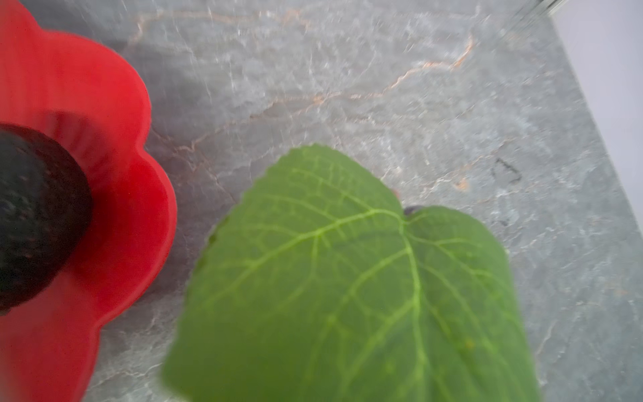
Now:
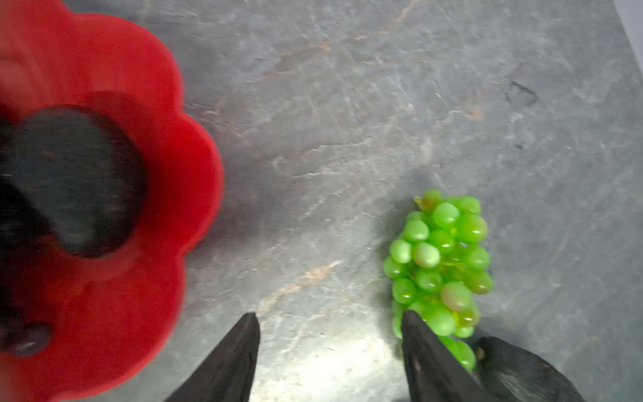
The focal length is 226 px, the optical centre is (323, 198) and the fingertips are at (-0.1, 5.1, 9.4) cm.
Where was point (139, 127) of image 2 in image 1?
[94, 157]
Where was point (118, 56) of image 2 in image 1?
[84, 79]
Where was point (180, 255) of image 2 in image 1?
[98, 326]
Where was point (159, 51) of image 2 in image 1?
[130, 80]
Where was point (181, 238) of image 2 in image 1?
[108, 299]
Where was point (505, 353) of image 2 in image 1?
out of view
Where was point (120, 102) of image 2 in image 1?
[79, 127]
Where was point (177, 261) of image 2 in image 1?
[92, 336]
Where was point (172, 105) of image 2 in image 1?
[135, 136]
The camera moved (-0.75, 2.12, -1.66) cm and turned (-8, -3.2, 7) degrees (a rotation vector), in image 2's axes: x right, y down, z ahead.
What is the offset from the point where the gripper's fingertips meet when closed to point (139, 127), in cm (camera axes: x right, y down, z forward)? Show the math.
In image 1: (94, 157)
Lens distortion: small
Without the rotation = (94, 157) rotated by (8, 3.2, -7) degrees = (108, 154)
Parallax in x = 108 − 139 = -31 px
Pixels from centre = 108 − 323 = -215 px
Depth = (focal length × move right − pixels from centre × move ahead) / parallax = (226 × (-0.75) − (-215) × (-1.66)) / (-31) = (-169.5 − 356.9) / (-31) = -526.4 / (-31) = 17.0 cm
Right of the camera ≈ -13.9 cm
Down from the camera ≈ -5.0 cm
Offset = (right, down, depth) − fingertips = (-13.9, -5.0, 17.0) − (-0.1, 5.1, 9.4) = (-13.8, -10.1, 7.6) cm
Would the fingertips close on that exact spot? no
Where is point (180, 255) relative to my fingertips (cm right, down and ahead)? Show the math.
In image 1: (98, 326)
Lens distortion: small
Without the rotation = (98, 326) rotated by (8, 3.2, -7) degrees = (149, 304)
Parallax in y = 304 − 255 = 49 px
Pixels from centre = 304 − 198 = 106 px
Depth = (focal length × move down − pixels from centre × move ahead) / parallax = (226 × 2.12 − 106 × (-1.66)) / 49 = (479.12 − (-175.96)) / 49 = 655.08 / 49 = 13.4 cm
Right of the camera ≈ -8.5 cm
Down from the camera ≈ 3.2 cm
Offset = (right, down, depth) − fingertips = (-8.5, 3.2, 13.4) − (-0.1, 5.1, 9.4) = (-8.4, -1.9, 4.0) cm
Would the fingertips close on that exact spot? no
